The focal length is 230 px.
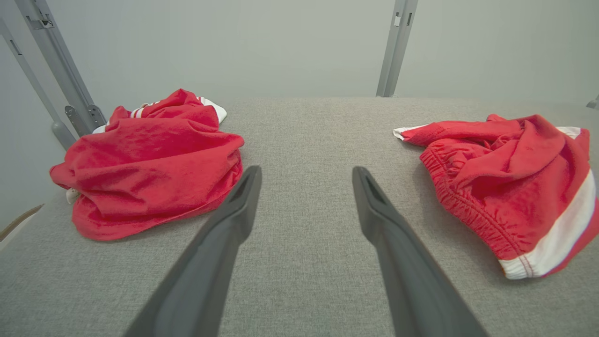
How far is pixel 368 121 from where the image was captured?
350 mm

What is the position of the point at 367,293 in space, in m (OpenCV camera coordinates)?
(0.050, 0.097, 0.167)

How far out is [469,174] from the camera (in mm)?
176

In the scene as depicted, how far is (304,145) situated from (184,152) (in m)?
0.141

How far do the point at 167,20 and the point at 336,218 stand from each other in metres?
0.672

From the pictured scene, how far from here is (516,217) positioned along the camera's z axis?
0.584 feet

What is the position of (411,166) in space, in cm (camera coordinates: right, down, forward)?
(13.2, 0.6, 26.8)

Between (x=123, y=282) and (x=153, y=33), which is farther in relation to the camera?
(x=153, y=33)

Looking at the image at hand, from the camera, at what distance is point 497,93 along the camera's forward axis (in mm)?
827

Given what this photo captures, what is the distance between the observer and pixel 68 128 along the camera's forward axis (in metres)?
0.600

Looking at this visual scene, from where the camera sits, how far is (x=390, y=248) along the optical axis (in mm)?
72

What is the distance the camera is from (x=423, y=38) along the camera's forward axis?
688 millimetres

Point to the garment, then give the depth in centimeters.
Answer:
(505, 187), 19.1 centimeters

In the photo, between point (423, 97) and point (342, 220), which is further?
point (423, 97)

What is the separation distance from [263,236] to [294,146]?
13.1cm

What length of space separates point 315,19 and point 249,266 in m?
0.657

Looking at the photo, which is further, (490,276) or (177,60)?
(177,60)

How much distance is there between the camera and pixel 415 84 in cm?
77.5
